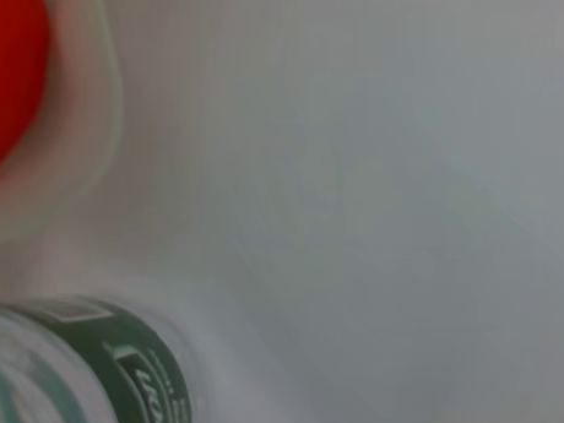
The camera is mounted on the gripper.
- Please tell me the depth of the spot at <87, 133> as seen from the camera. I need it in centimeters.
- 20.5 cm
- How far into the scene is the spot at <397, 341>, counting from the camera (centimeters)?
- 19.7 cm
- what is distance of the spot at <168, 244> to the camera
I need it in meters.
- 0.204 m
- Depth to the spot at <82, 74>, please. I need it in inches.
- 8.1 in
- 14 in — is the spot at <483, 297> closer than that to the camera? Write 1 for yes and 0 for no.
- 1
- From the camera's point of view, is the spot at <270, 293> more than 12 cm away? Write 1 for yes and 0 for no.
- 1
